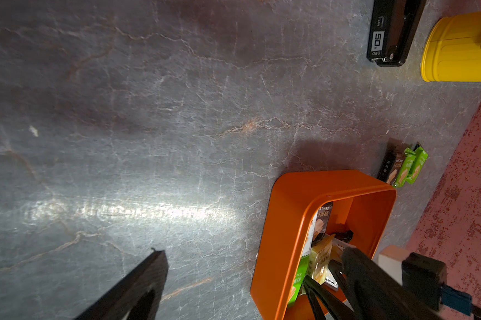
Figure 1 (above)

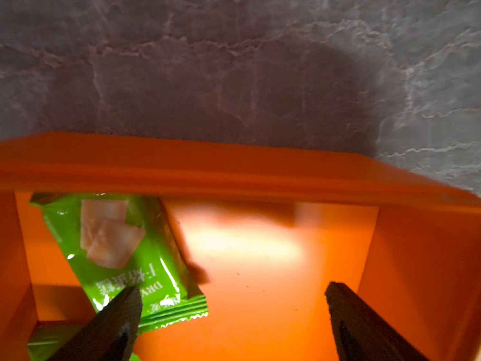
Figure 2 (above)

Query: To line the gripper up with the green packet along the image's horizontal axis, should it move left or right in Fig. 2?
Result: left
